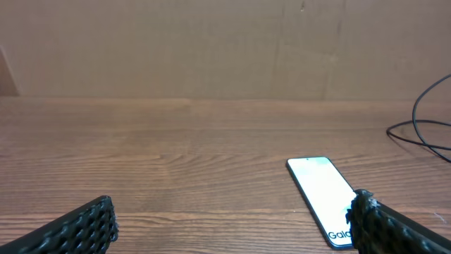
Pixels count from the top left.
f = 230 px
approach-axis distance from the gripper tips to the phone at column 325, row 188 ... 0.188 m
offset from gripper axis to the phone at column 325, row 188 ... right by 0.144 m, down by 0.152 m
